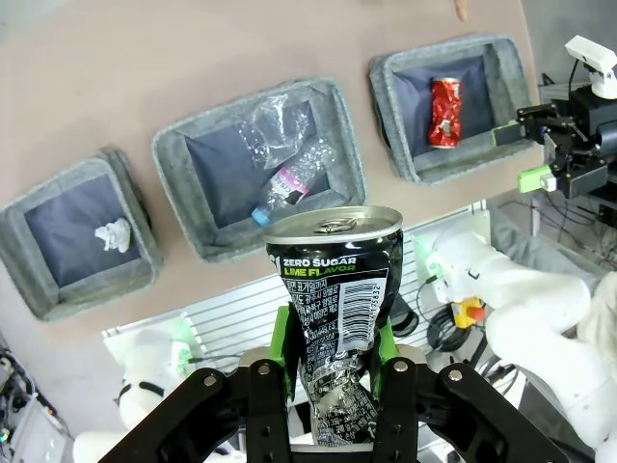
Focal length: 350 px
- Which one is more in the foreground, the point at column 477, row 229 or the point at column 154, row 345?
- the point at column 154, row 345
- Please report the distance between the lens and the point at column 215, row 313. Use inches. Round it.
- 32 inches
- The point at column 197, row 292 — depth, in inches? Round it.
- 25 inches
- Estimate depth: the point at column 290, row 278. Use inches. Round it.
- 4 inches
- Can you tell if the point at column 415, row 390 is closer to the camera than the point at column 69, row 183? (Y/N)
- Y
